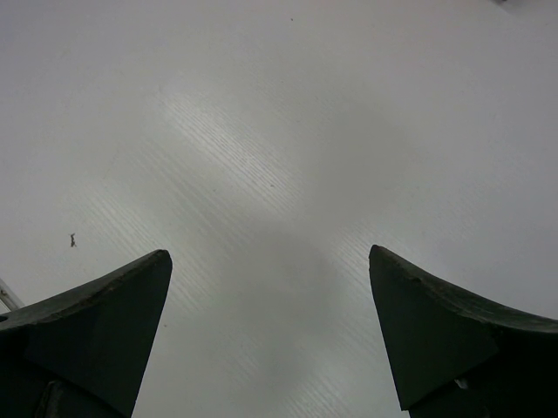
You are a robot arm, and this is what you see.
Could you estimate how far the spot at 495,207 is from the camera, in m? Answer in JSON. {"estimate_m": 0.278}
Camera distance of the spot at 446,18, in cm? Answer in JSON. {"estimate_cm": 30.2}
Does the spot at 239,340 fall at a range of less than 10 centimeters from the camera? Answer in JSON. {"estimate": false}
